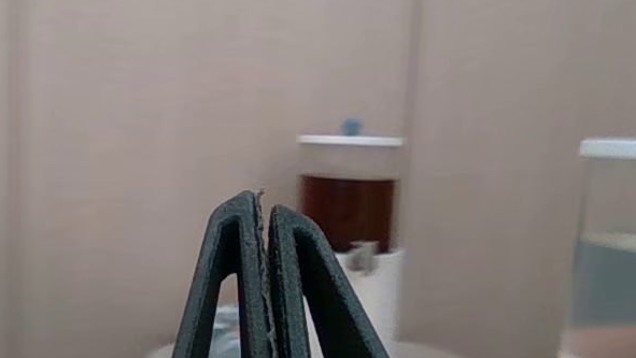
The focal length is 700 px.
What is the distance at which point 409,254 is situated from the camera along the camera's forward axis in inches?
67.24

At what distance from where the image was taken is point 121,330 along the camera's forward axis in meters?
1.529

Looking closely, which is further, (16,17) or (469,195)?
(469,195)

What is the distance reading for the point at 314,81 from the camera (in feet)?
5.268

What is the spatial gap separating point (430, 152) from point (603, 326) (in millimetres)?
1131

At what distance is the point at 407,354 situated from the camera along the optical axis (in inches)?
60.80

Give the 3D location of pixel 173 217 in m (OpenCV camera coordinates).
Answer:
(-0.321, 0.085, 1.540)

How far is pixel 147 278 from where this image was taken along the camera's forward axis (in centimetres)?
153.7

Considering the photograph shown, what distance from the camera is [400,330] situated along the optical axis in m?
1.722

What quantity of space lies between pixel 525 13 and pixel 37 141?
3.696 ft

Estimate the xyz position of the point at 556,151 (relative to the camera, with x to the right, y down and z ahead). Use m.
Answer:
(0.552, -0.060, 1.799)

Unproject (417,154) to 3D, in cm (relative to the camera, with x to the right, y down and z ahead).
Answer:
(21.9, -5.3, 169.7)

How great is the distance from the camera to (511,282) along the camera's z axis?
1793 millimetres

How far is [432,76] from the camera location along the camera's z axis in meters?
1.685

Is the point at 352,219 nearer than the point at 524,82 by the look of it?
Yes

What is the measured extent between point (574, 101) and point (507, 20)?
0.841 feet

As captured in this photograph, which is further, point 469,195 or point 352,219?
point 469,195

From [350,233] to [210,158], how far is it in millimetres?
374

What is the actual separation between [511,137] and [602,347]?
121.4 centimetres

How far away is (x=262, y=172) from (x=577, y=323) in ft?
3.447

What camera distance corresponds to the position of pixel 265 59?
1.566 meters
